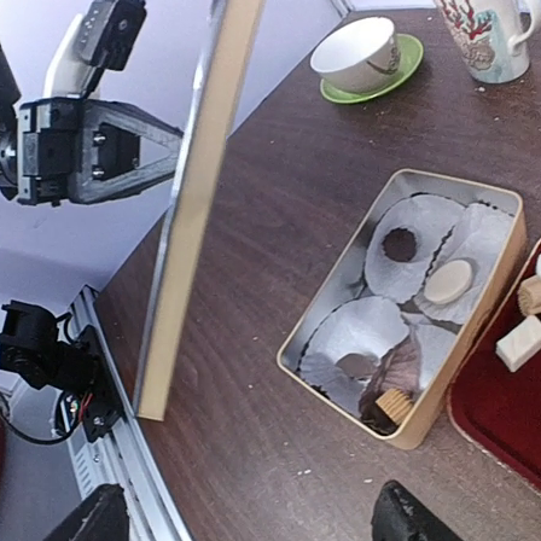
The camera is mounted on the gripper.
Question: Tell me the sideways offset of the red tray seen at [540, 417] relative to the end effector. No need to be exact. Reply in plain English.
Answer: The lateral move that lines the hand up with the red tray seen at [540, 417] is 19 cm right.

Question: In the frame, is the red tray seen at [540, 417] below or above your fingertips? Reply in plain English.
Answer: In the frame, the red tray seen at [540, 417] is above the fingertips.

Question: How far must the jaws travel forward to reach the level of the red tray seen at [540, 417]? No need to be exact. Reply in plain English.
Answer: Moving straight along its axis, the tool tip reaches the level of the red tray seen at [540, 417] after 9 cm.

